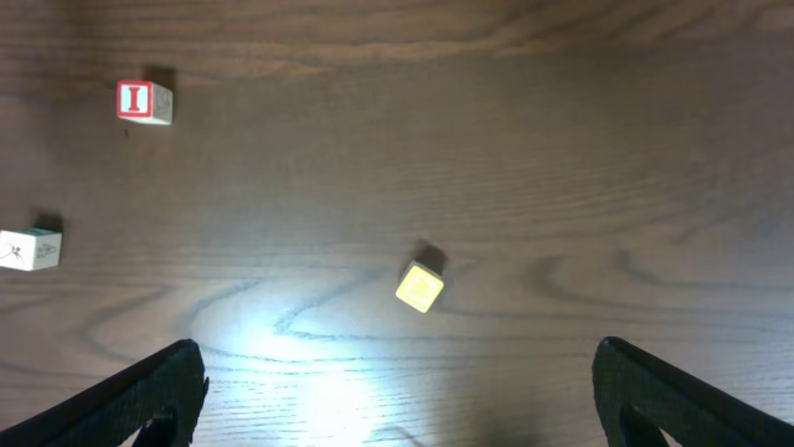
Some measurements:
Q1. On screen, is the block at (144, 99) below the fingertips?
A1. no

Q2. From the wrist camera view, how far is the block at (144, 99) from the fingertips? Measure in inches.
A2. 13.3

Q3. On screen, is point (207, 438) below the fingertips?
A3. yes

